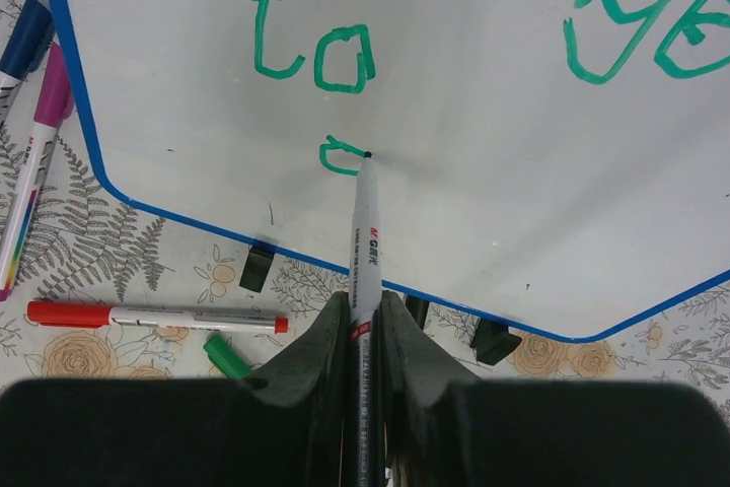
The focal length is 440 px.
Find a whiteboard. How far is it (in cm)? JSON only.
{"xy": [573, 126], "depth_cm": 16.0}
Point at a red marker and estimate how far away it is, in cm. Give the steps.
Location: (71, 315)
Endpoints: (27, 312), (287, 328)
Size in pixels = √((287 - 27)² + (328 - 312)²) = 260 px
Real size ≈ 14.1 cm
Distance = focal length · real size / size in pixels = 440 · 14.1 / 260 = 23.9 cm
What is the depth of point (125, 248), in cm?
25.2
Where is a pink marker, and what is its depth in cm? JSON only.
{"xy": [54, 109], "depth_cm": 23.0}
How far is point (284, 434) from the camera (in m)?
0.05
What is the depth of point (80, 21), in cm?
14.6
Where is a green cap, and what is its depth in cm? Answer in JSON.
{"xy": [224, 357], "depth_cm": 25.9}
